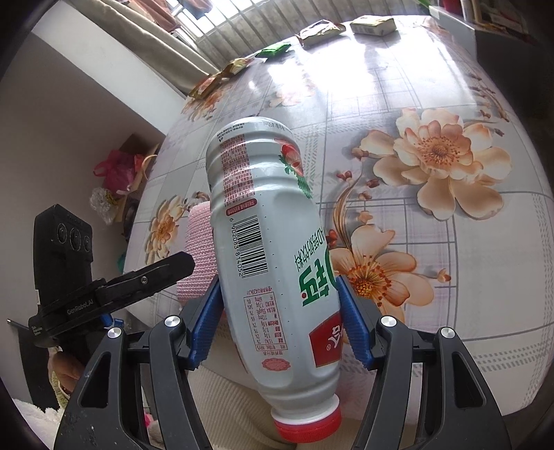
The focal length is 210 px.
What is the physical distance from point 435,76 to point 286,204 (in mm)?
242

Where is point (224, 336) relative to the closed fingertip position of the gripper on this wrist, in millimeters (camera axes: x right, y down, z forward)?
(-52, 58, 33)

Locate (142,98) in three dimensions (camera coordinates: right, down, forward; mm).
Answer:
(-709, -648, 748)

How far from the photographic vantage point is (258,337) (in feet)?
0.274

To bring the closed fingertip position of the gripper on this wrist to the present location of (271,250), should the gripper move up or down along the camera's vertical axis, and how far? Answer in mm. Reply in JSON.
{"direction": "up", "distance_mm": 27}

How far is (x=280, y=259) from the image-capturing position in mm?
89

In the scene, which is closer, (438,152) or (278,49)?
(438,152)

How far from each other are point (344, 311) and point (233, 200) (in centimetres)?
7.5

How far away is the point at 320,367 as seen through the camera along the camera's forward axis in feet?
0.268

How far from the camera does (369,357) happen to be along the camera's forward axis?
6.1 centimetres

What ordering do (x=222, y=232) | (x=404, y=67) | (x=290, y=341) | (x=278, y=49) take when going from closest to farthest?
(x=290, y=341) → (x=222, y=232) → (x=404, y=67) → (x=278, y=49)

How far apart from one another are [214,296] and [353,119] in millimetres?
193

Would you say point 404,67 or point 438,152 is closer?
point 438,152

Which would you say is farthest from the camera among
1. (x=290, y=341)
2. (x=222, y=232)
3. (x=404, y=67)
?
(x=404, y=67)

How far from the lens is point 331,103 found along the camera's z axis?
8.10 inches

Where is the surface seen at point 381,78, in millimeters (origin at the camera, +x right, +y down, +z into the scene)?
(116, -176, 185)

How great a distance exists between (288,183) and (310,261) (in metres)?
0.039

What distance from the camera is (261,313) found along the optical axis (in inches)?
3.33

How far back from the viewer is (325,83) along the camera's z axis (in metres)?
0.226

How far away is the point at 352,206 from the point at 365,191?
0.016m

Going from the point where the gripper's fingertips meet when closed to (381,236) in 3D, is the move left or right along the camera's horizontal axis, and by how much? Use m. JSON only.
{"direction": "right", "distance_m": 0.065}

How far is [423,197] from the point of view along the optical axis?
12.6cm

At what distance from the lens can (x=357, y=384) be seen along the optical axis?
102mm

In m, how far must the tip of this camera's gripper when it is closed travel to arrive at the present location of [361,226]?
0.067

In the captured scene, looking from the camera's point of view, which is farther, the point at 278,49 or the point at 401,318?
the point at 278,49

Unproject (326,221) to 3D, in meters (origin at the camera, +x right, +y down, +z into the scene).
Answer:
(0.032, -0.005, 0.158)

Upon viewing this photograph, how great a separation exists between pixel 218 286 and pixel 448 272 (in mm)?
136
